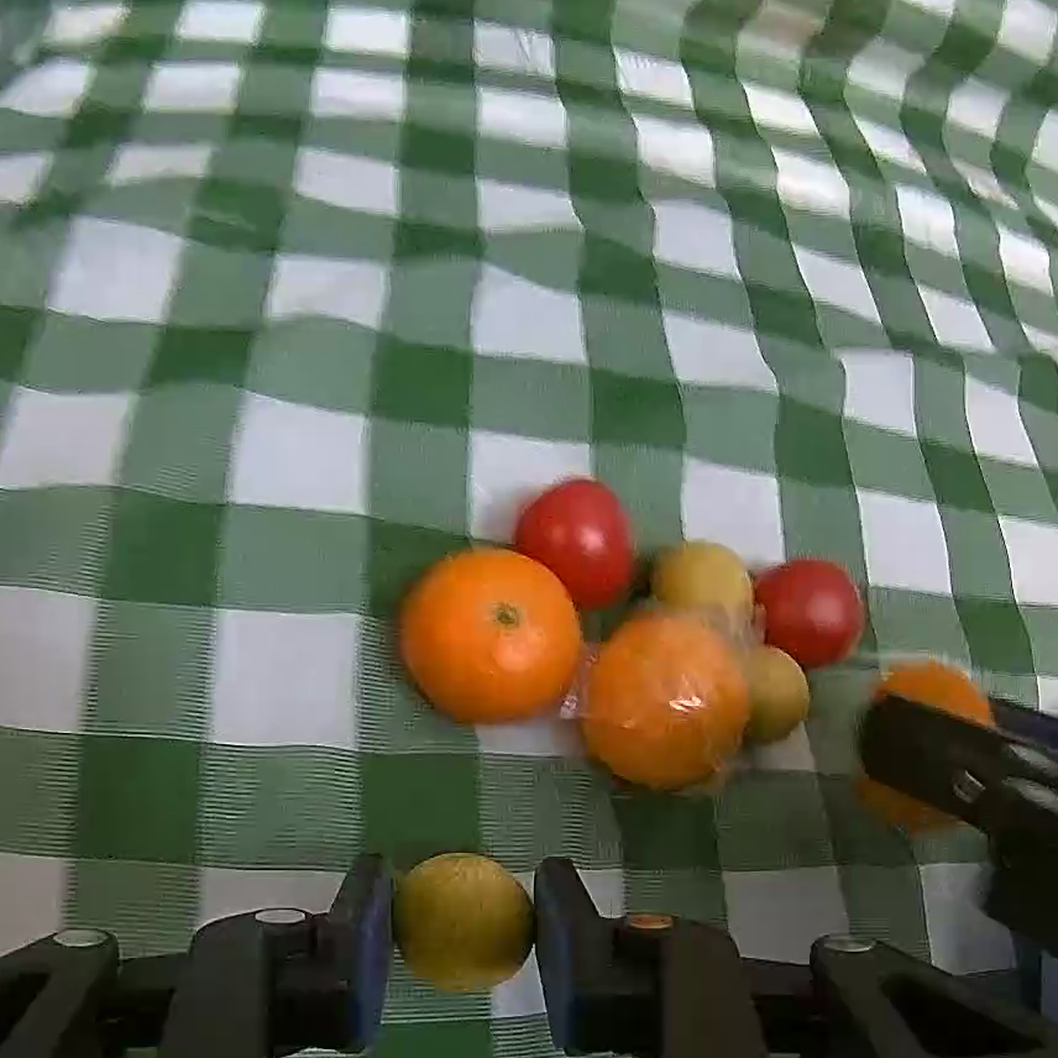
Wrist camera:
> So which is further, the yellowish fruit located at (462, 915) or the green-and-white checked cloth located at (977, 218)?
The green-and-white checked cloth, it's more distant.
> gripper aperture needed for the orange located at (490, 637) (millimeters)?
39 mm, roughly.
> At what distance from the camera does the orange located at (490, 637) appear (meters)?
It's about 0.190 m away.
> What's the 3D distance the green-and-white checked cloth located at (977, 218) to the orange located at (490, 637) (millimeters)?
Best guess: 348 mm.
